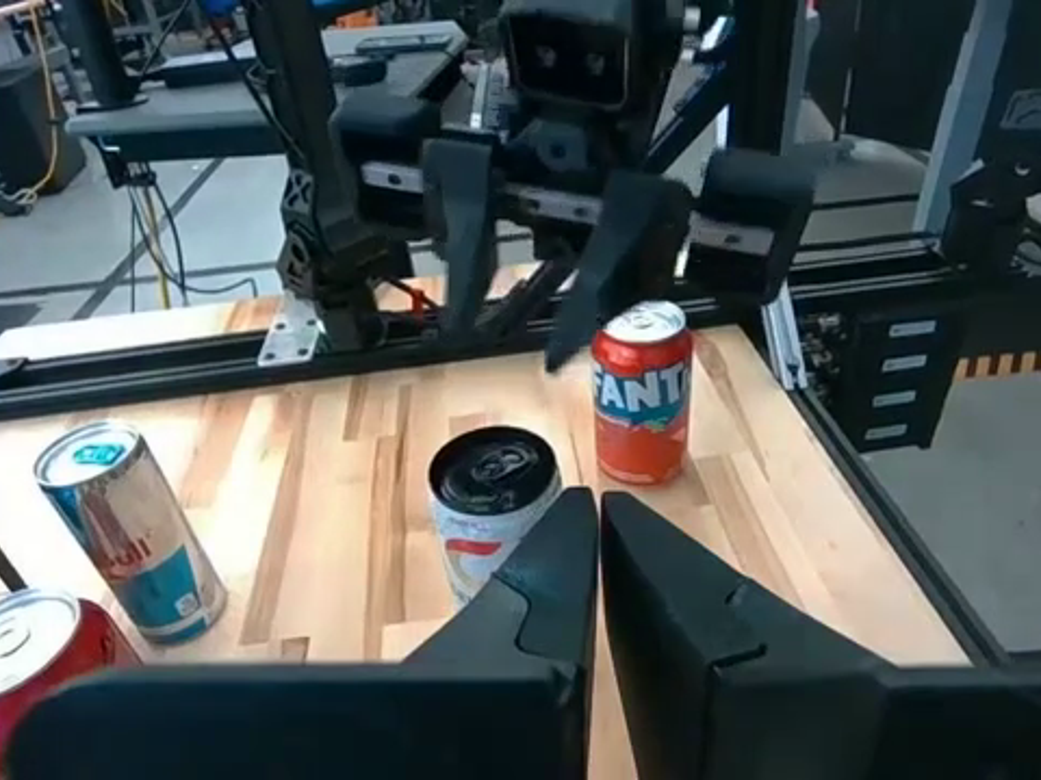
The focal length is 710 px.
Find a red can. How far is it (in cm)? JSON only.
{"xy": [640, 349], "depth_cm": 43.1}
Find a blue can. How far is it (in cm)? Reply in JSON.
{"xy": [100, 477], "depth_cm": 35.0}
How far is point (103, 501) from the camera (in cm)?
35.5
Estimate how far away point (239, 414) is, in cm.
60.5
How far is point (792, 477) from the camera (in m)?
0.494
